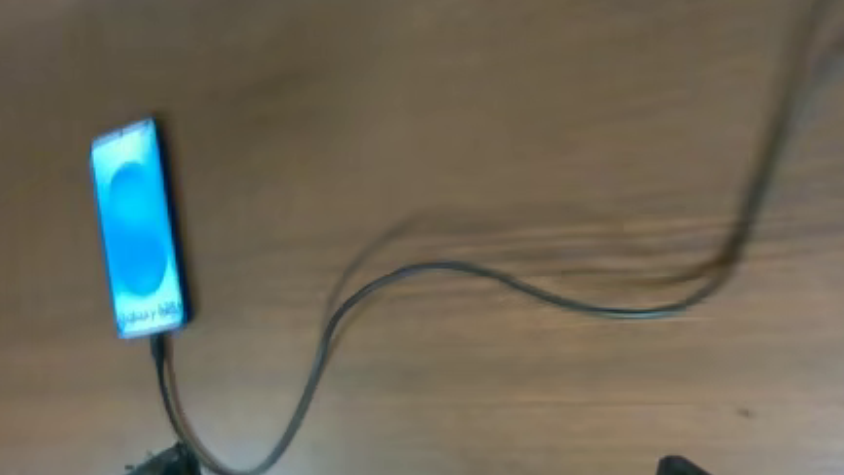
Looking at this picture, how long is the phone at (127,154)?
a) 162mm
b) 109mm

a) 162mm

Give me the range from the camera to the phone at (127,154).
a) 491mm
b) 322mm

a) 491mm

